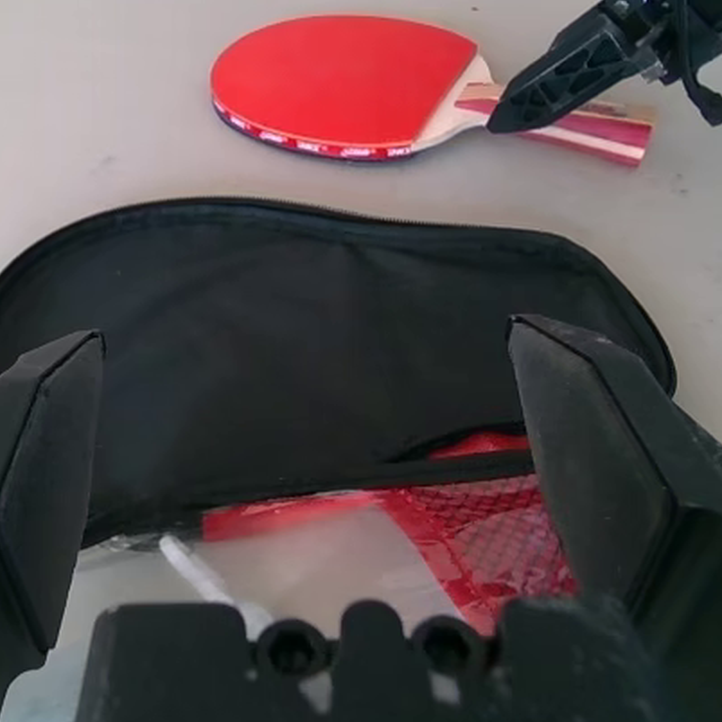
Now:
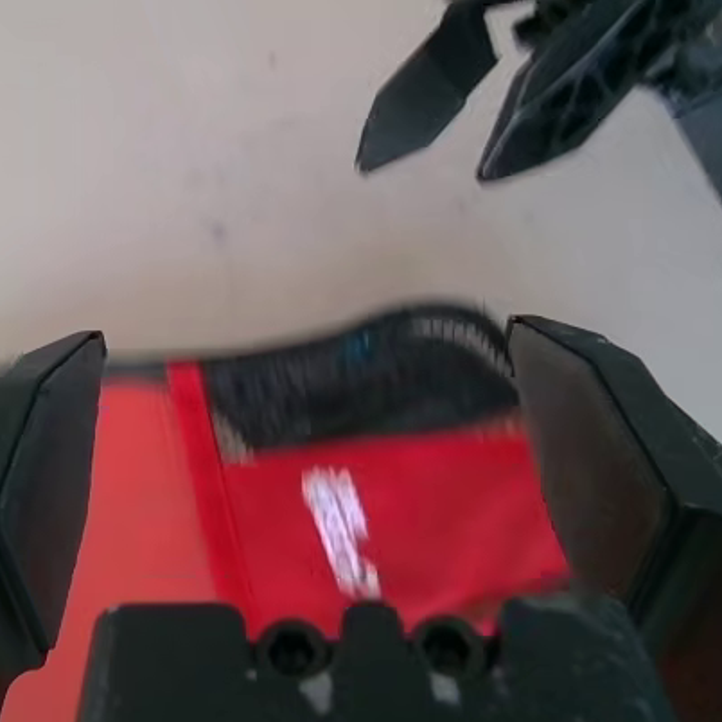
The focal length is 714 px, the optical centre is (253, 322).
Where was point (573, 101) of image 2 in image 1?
moved
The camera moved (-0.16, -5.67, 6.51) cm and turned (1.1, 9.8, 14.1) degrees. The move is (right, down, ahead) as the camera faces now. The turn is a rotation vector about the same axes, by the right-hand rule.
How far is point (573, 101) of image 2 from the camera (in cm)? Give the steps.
In image 1: it moved, so can't triangulate
Depth ≈ 23.0 cm
